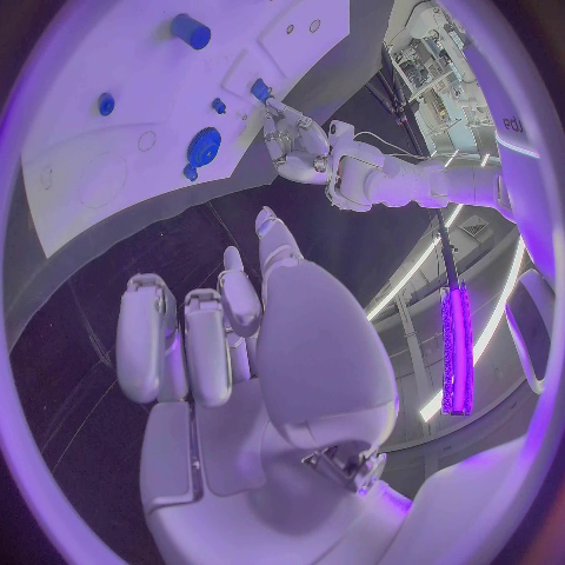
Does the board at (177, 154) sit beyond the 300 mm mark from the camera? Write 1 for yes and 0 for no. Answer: 0
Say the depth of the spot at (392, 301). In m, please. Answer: That's 2.335 m.
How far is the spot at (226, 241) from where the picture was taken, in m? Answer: Roughly 0.853 m.
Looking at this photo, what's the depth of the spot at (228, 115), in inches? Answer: 7.7 in or so.
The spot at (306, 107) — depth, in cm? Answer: Depth: 34.2 cm.
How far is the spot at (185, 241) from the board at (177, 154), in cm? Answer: About 62.2 cm apart.
